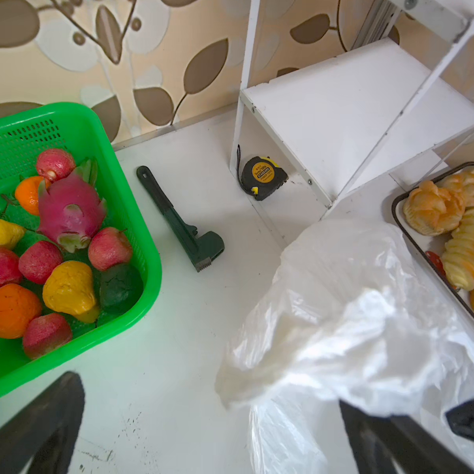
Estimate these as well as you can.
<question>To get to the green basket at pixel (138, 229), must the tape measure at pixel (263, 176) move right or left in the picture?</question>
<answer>left</answer>
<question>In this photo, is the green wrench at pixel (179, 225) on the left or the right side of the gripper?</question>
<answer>left</answer>
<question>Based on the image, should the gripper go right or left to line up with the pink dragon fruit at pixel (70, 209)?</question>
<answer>left</answer>
